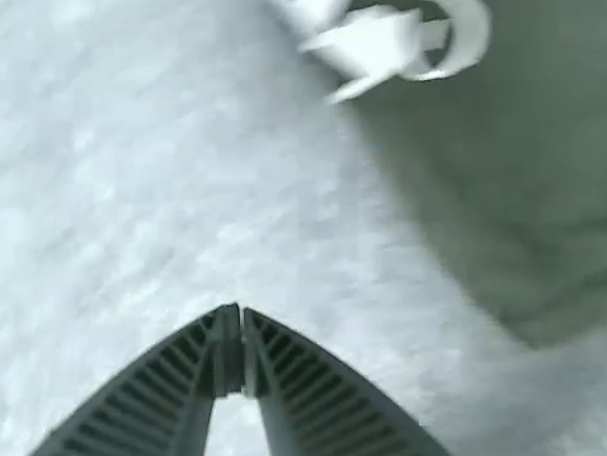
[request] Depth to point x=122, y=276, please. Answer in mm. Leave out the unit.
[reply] 228
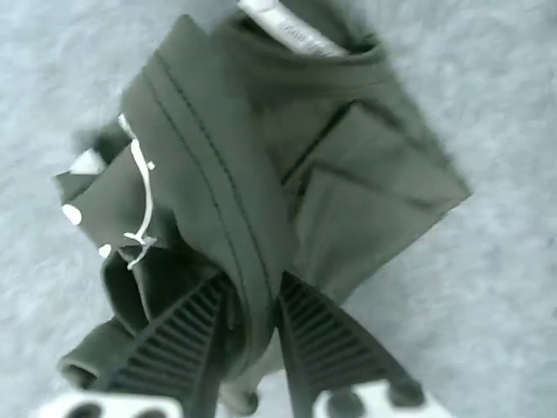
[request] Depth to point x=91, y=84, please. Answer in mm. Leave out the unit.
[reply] 209
